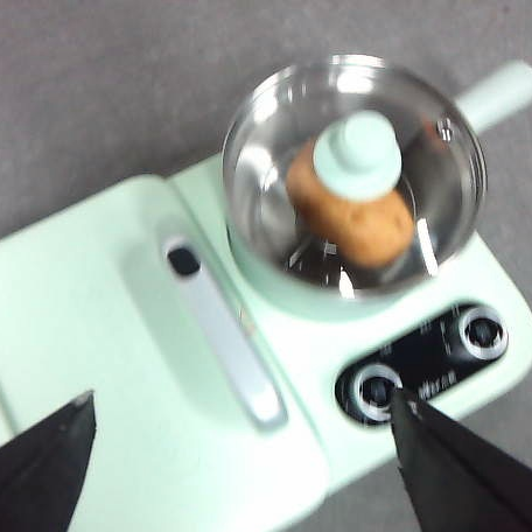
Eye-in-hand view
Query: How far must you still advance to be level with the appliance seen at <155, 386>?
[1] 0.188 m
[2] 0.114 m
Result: 1
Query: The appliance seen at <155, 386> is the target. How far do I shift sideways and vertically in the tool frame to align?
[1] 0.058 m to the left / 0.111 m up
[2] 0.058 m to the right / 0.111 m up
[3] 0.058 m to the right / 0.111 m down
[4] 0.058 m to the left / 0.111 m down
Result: 4
